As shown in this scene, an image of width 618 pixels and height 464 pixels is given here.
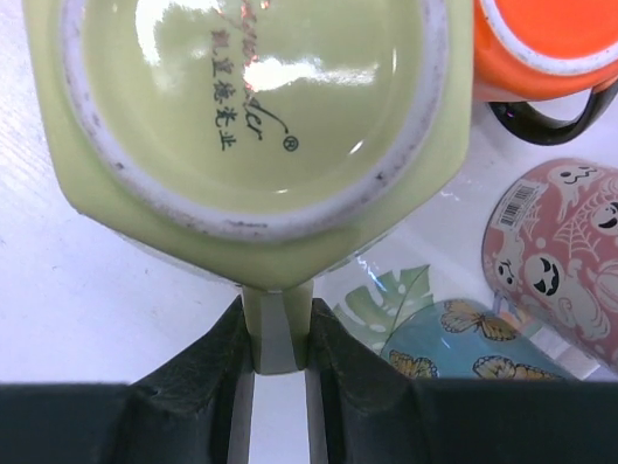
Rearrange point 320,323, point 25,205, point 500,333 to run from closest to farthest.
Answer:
point 320,323
point 25,205
point 500,333

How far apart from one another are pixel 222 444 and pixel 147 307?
0.469 feet

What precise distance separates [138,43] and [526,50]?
0.104 meters

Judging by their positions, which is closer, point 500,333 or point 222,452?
point 222,452

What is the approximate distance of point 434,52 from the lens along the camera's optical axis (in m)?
0.080

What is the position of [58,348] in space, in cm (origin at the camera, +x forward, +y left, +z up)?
(20.7, 11.7, -5.5)

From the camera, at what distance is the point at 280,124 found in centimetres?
8.1

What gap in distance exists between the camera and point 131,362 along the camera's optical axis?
22.0cm

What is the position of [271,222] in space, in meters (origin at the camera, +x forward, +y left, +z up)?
(0.081, 0.007, 0.002)

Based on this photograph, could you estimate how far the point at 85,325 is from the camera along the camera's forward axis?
20.8 cm

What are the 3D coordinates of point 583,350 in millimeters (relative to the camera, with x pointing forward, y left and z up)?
(207, -123, -53)

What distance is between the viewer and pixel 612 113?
0.822 ft

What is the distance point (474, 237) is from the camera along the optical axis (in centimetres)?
25.1

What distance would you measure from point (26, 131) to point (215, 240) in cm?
13.9

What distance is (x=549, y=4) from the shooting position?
12.9cm

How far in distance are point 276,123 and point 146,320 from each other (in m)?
0.165

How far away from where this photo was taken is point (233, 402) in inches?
3.86

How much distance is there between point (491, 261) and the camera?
247 millimetres

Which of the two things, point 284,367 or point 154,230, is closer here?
point 154,230

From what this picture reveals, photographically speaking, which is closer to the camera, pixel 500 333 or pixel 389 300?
pixel 500 333

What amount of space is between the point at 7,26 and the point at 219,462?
17.2 centimetres

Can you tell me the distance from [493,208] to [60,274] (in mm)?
216

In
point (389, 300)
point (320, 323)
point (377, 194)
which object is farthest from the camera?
point (389, 300)
